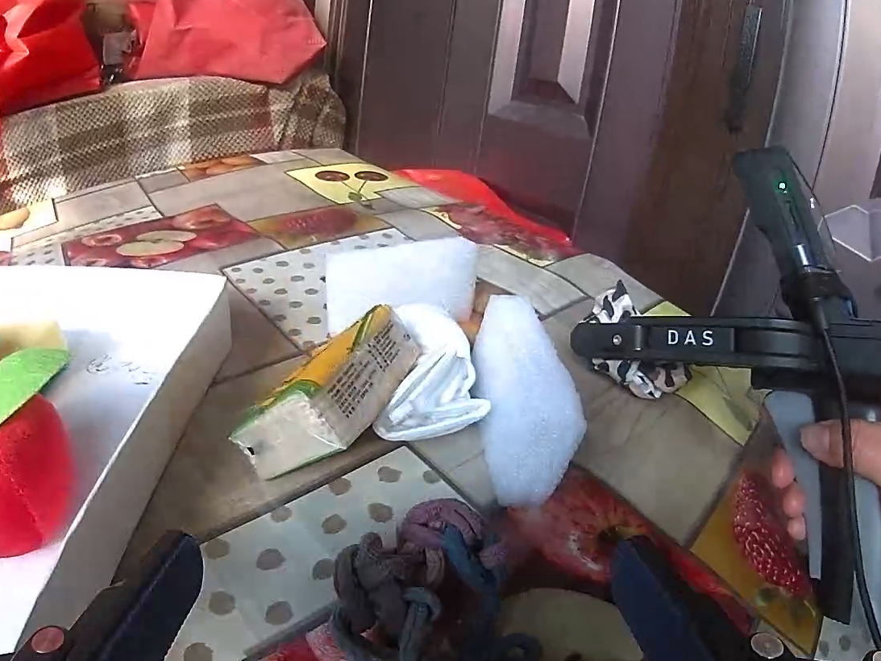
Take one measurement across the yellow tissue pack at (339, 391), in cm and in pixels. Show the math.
True span ≈ 8.7 cm
Edges: (255, 469), (406, 331)
Apparent span = √((406 − 255)² + (469 − 331)²) = 205 px
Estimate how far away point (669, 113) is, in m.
0.413
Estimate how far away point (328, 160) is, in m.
0.584
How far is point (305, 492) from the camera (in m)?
0.194
